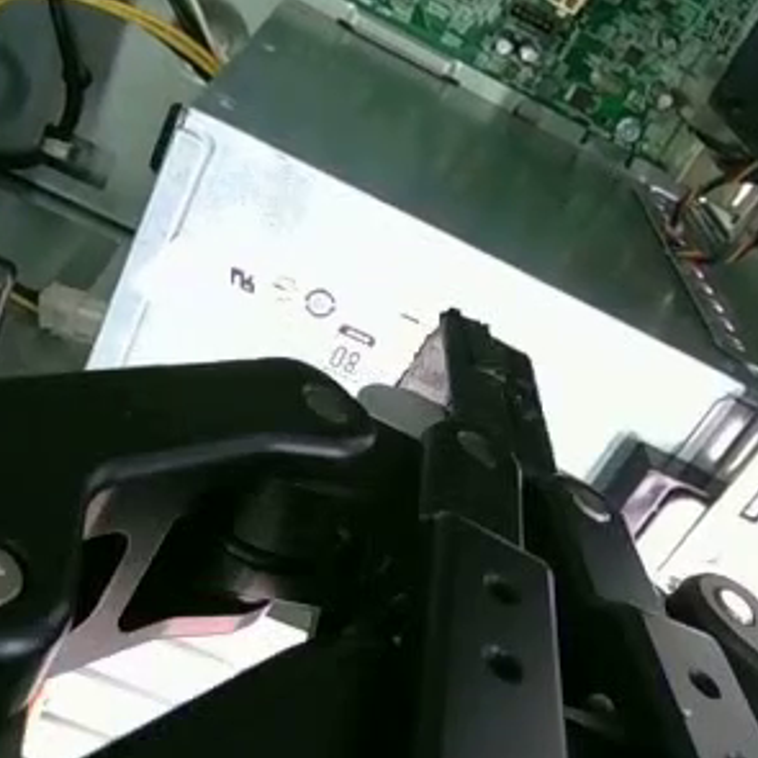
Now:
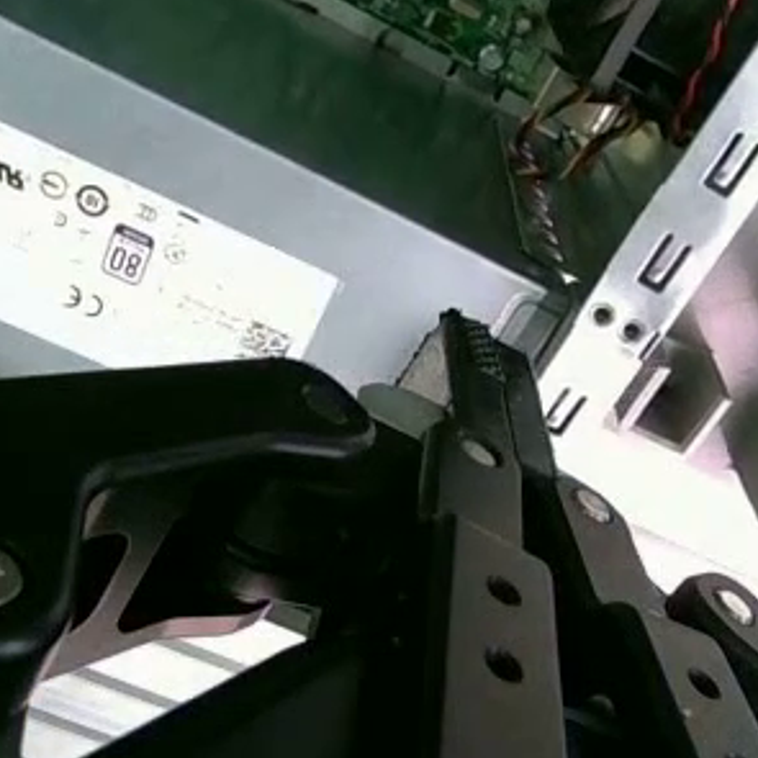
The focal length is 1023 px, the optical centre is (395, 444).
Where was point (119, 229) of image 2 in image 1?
[343, 330]
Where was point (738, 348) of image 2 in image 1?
out of view
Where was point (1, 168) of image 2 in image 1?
[235, 273]
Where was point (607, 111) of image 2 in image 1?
[748, 189]
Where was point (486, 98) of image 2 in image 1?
[621, 168]
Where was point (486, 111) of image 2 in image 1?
[621, 180]
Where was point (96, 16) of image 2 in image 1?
[313, 121]
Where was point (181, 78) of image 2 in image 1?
[401, 184]
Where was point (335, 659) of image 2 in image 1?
on the gripper
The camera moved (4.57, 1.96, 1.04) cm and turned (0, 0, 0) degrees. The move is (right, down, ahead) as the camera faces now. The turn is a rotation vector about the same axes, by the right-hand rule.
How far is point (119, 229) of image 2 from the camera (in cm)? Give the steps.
Same point in image 1: (343, 330)
Lens distortion: small
Without the rotation = (343, 330) rotated by (0, 0, 0) degrees = (343, 330)
Parallax in x = 343 − 119 = 224 px
Pixels from centre = 343 − 395 = -52 px
Depth = (focal length × move right − pixels from centre × move ahead) / parallax = (1023 × 4.57 − (-52) × 1.04) / 224 = (4675.11 − (-54.08)) / 224 = 4729.19 / 224 = 21.1 cm
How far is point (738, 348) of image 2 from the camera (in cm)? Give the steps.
Same point in image 1: out of view, so can't triangulate
Depth by eye ≈ 38.6 cm
